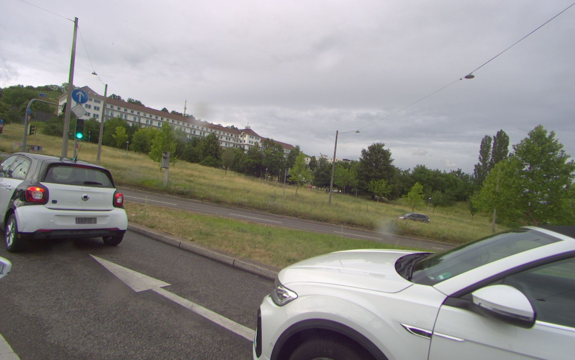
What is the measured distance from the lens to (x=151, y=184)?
21.0 metres

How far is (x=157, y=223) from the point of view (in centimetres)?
819

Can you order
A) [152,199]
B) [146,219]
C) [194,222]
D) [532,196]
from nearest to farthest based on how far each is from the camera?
[146,219], [194,222], [152,199], [532,196]

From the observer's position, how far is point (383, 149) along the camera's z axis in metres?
76.1

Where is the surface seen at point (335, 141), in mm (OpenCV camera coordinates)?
(6736, -6471, 42807)

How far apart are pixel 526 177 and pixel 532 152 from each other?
9.81 feet

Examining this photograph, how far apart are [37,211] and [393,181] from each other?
78.5m

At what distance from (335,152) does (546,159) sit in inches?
923

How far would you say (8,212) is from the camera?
15.3ft

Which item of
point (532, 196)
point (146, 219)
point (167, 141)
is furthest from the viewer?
point (167, 141)

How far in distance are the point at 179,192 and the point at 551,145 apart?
31.0 meters

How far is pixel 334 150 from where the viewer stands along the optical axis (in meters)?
42.7

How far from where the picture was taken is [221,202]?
818 inches

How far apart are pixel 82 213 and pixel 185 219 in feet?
18.7

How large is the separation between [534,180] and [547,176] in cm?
112

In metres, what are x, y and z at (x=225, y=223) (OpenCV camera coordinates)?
(-2.38, 1.27, 11.20)

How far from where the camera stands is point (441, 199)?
69.7 meters

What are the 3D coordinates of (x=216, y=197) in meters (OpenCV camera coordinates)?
(-5.16, 0.65, 21.12)

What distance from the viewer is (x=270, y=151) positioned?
79.3 m

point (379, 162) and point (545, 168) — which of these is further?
point (379, 162)

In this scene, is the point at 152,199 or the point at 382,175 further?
the point at 382,175

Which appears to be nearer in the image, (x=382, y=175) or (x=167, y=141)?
(x=167, y=141)

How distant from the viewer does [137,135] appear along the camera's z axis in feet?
244
